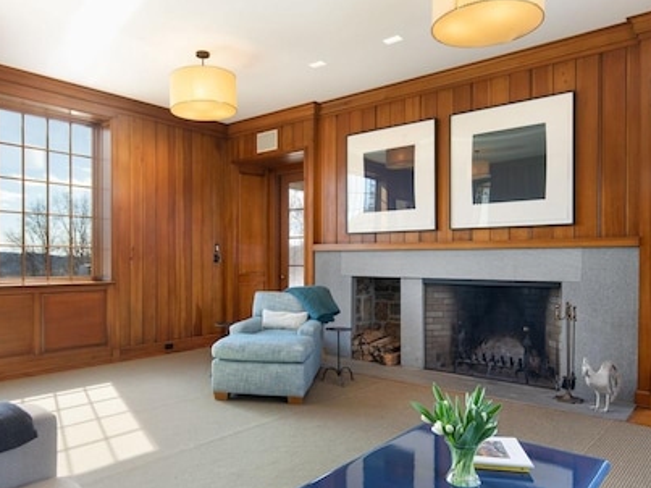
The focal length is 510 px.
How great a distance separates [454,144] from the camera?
16.0 ft

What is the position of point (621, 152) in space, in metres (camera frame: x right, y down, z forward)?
(2.21, -0.67, 4.08)

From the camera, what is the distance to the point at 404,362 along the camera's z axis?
5153mm

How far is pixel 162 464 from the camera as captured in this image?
262cm

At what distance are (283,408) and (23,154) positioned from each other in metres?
3.61

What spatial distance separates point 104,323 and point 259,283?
2157mm

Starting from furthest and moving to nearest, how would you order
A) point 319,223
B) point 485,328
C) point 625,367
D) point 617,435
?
point 319,223
point 485,328
point 625,367
point 617,435

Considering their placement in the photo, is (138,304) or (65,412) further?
(138,304)

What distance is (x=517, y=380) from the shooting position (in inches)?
181

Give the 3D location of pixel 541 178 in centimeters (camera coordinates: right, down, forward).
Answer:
(177, -53, 442)

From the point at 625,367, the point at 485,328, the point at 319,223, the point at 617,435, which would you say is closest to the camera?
the point at 617,435

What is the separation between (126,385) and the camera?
4.25 meters

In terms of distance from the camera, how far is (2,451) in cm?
143

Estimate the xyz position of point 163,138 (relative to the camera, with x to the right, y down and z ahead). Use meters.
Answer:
(-1.88, -1.21, 5.91)

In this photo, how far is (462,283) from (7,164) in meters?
4.48

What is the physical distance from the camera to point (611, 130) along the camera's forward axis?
413 cm

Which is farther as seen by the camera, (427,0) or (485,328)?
(485,328)

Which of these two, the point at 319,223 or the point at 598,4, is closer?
the point at 598,4

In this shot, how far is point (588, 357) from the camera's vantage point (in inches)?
161

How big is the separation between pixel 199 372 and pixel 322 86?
3.08 meters

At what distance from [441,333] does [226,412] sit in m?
2.44

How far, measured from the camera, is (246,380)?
3787mm

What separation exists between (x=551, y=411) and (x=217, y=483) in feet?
8.20
